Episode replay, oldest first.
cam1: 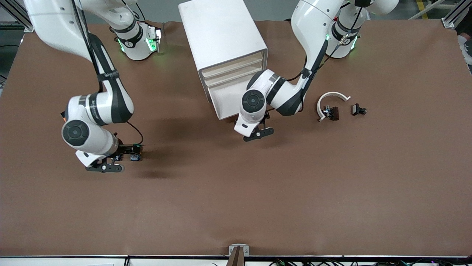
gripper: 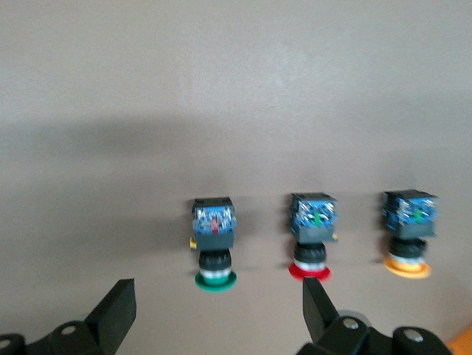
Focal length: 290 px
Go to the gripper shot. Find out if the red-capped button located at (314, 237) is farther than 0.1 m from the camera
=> Yes
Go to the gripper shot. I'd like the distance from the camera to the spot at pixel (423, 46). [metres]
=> 0.248 m or so.
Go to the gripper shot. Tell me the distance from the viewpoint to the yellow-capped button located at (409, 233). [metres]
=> That's 0.259 m.
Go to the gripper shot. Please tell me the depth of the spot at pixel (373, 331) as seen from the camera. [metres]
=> About 0.105 m.
